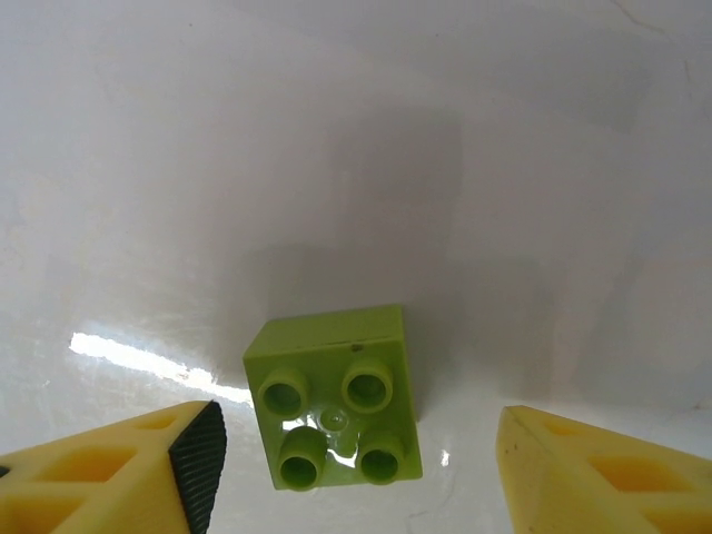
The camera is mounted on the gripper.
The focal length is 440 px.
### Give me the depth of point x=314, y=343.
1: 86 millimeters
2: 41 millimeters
1

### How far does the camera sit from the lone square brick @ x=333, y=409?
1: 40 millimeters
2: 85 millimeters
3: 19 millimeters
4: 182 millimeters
2

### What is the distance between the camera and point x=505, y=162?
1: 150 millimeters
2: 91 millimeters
2

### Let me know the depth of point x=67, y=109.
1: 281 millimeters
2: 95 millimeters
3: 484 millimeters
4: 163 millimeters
2

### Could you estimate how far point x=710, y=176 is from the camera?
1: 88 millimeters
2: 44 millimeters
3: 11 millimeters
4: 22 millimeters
1

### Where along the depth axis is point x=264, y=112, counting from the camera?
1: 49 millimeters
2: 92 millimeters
2

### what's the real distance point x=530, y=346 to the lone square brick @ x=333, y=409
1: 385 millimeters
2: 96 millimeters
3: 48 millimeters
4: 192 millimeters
3

